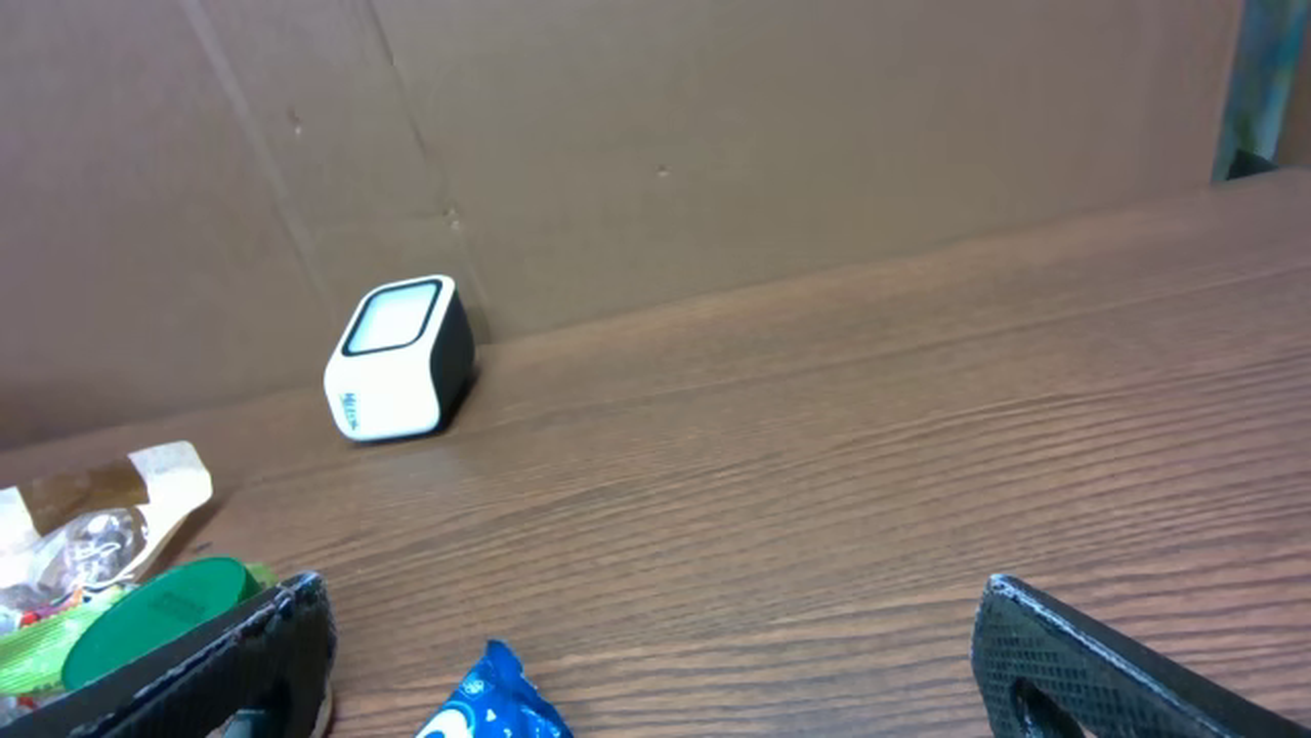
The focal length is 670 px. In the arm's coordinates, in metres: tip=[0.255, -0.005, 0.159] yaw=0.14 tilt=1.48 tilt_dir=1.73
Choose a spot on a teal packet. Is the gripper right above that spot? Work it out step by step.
Teal packet: at (498, 708)
Spot straight below the gripper: below the picture
Offset right in the picture: about -0.089 m
Offset up in the picture: about 0.085 m
Picture right, in the arm's axes = (cos(yaw), sin(yaw)) = (cos(0.14), sin(0.14)) = (0.990, 0.140)
Picture up, in the arm's axes = (-sin(yaw), cos(yaw)) = (-0.140, 0.990)
Move = offset right * picture right + offset up * picture up = -0.089 * (0.990, 0.140) + 0.085 * (-0.140, 0.990) = (-0.100, 0.072) m
Target = tip + move = (0.255, -0.005) + (-0.100, 0.072) = (0.155, 0.067) m
Distance to move = sqrt((-0.100)^2 + 0.072^2) = 0.123 m
Lined up (within 0.02 m)? 0.123 >= 0.02, so no
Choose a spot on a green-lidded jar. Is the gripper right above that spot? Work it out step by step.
Green-lidded jar: at (197, 591)
Spot straight below the gripper: below the picture
Offset right in the picture: about -0.211 m
Offset up in the picture: about 0.123 m
Picture right, in the arm's axes = (cos(yaw), sin(yaw)) = (cos(0.14), sin(0.14)) = (0.990, 0.140)
Picture up, in the arm's axes = (-sin(yaw), cos(yaw)) = (-0.140, 0.990)
Move = offset right * picture right + offset up * picture up = -0.211 * (0.990, 0.140) + 0.123 * (-0.140, 0.990) = (-0.226, 0.092) m
Target = tip + move = (0.255, -0.005) + (-0.226, 0.092) = (0.029, 0.087) m
Distance to move = sqrt((-0.226)^2 + 0.092^2) = 0.244 m
Lined up (within 0.02 m)? 0.244 >= 0.02, so no
